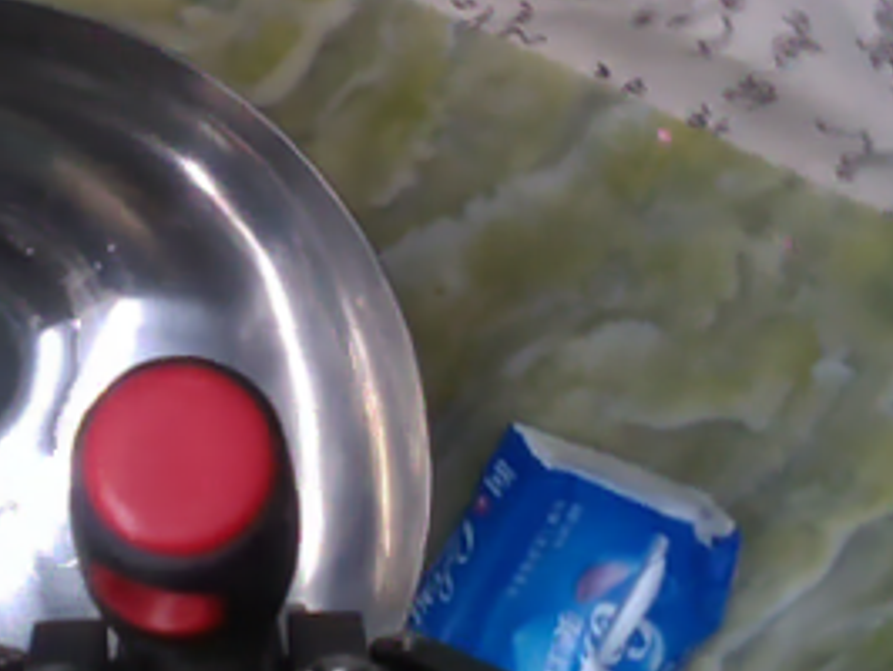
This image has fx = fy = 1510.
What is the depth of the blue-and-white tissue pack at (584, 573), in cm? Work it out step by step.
True size ≈ 10.3 cm
Endpoints: (464, 517), (710, 633)
Apparent size = √((710 - 464)² + (633 - 517)²) = 272 px
Distance = focal length × true size / apparent size = 1510 × 10.3 / 272 = 57.2 cm
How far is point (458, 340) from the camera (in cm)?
56.1
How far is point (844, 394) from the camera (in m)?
0.598
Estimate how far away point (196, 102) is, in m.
0.400
